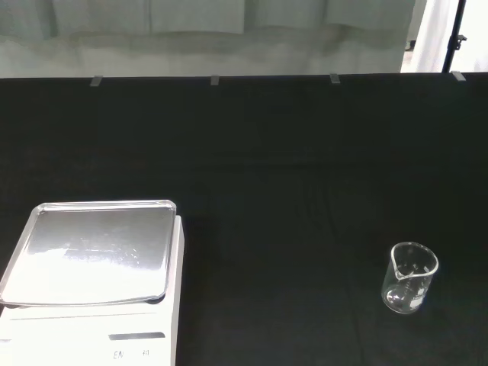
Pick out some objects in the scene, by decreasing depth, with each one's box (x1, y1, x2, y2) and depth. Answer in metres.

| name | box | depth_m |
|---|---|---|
| white curtain | [0, 0, 415, 77] | 1.026 |
| clear glass beaker | [382, 242, 438, 313] | 0.591 |
| white digital scale | [0, 201, 185, 366] | 0.526 |

